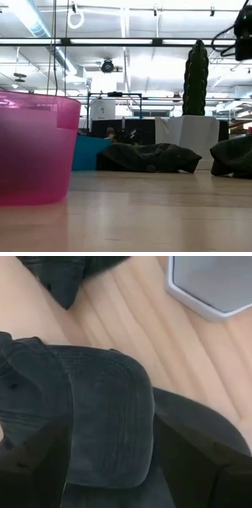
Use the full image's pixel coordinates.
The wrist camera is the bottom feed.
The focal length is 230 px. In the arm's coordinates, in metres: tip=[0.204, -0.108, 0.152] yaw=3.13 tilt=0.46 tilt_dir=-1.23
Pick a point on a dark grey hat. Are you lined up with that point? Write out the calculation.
Dark grey hat: at (75, 413)
Going straight down, the gripper lands at: (123, 411)
Offset right in the image ≈ -0.046 m
Offset up in the image ≈ -0.003 m
Image right, in the arm's axes = (cos(yaw), sin(yaw)) = (cos(3.13), sin(3.13)) = (-1.000, 0.012)
Image up, in the arm's axes = (-sin(yaw), cos(yaw)) = (-0.012, -1.000)
Move = offset right × image right + offset up × image up = -0.046 × (-1.000, 0.012) + (-0.003) × (-0.012, -1.000) = (0.046, 0.002) m
New position = tip + move = (0.204, -0.108) + (0.046, 0.002) = (0.250, -0.106) m
Distance to move = √(0.046² + 0.002²) = 0.046 m
Lined up (within 0.02 m)? 0.046 ≥ 0.02, so no
